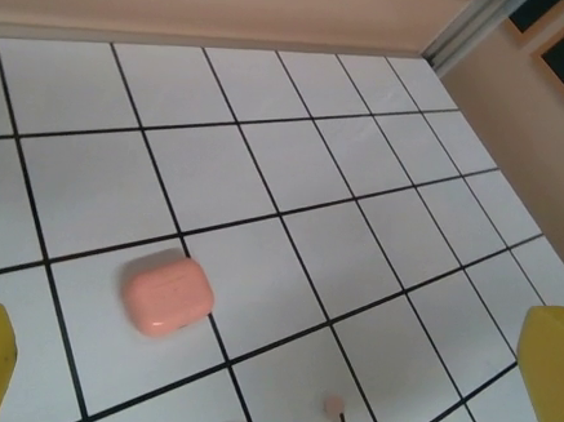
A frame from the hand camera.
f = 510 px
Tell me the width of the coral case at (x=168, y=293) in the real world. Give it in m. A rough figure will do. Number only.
0.06
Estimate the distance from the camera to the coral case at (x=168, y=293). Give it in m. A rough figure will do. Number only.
0.34
